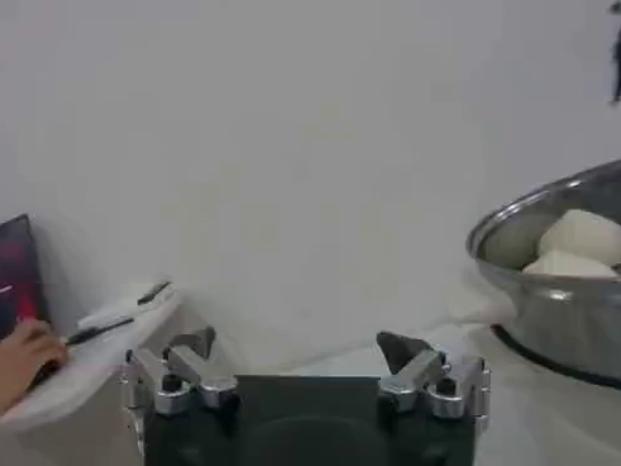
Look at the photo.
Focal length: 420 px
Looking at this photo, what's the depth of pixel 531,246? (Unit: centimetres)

about 44.7 cm

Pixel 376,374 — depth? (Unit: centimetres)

about 65.2 cm

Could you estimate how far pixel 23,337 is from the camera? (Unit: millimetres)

about 541 mm

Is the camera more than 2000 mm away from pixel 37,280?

no

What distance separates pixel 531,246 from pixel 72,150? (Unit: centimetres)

about 75.5 cm

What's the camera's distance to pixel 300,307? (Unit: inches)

about 29.6 in

